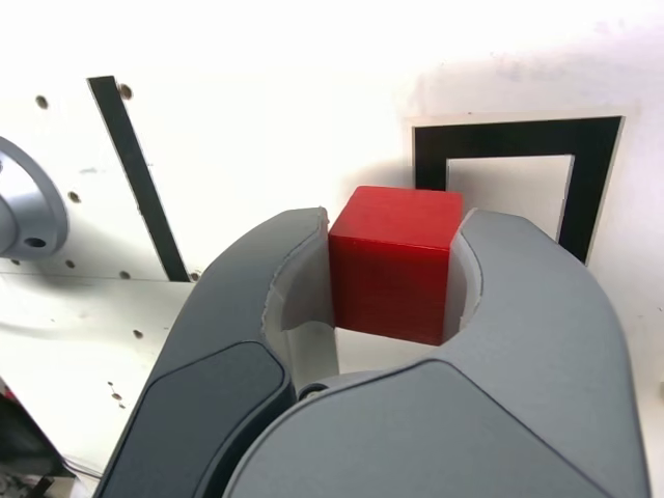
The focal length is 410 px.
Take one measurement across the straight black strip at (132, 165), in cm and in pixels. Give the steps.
True span ≈ 14.8 cm
Endpoints: (100, 77), (176, 281)
Span in pixels = √((176 - 100)² + (281 - 77)²) = 218 px
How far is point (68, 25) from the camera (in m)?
0.226
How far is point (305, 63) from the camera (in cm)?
20.9
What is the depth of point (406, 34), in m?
0.192
